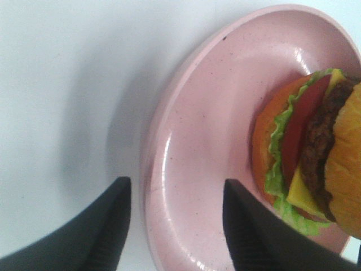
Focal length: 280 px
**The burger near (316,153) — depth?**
Close to 15.5 cm.

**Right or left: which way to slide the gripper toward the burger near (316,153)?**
Right, as far as I can tell.

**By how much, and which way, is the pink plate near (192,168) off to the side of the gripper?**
0.7 cm to the right, approximately.

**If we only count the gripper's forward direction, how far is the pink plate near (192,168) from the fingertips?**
About 3.8 cm, forward only.

